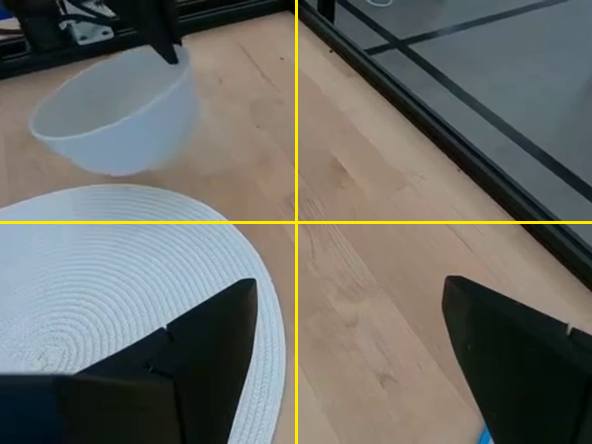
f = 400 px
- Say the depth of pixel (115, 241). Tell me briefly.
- 15 inches from the camera.
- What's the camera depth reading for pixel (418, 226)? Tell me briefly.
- I'd say 15 inches.
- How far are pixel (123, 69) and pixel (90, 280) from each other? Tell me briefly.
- The distance is about 9 inches.
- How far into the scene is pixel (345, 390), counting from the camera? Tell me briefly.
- It's roughly 11 inches from the lens.
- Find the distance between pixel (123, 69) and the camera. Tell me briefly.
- It's roughly 16 inches from the lens.
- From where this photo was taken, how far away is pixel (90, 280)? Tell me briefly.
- Looks like 14 inches.
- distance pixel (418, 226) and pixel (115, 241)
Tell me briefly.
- That's roughly 11 inches.
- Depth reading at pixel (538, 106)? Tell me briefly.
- 72 inches or so.
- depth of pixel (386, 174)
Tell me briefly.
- Looks like 17 inches.
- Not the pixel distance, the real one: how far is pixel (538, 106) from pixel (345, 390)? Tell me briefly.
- My estimate is 79 inches.
